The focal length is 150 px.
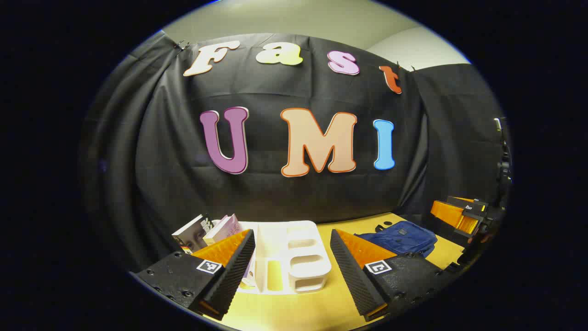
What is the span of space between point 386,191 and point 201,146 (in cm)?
97.3

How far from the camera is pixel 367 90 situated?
0.575m

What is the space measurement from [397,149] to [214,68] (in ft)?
3.485

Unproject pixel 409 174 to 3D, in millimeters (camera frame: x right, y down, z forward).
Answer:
(719, 47, 718)

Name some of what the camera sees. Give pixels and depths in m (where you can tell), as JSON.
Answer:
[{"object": "pink book", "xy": [225, 227], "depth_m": 0.299}, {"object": "bookshelf", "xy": [294, 257], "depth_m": 0.283}, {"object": "dark photo cover", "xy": [193, 232], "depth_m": 0.260}, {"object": "black cloth wall", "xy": [285, 193], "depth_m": 0.634}, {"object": "schoolbag", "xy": [399, 237]}]

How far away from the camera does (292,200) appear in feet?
2.131

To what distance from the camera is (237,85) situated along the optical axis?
510mm

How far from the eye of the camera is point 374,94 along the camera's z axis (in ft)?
1.916

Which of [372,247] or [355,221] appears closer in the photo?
[372,247]

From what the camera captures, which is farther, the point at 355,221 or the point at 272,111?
the point at 355,221

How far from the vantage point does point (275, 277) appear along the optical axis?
34.2cm

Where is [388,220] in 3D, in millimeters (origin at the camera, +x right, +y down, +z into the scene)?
(551, 352, 683)

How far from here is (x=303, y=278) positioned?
22.6cm

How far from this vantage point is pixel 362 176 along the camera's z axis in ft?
2.165

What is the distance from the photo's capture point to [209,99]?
508mm

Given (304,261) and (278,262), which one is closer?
(304,261)

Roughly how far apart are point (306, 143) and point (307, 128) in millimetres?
63

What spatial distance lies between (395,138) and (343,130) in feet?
1.128
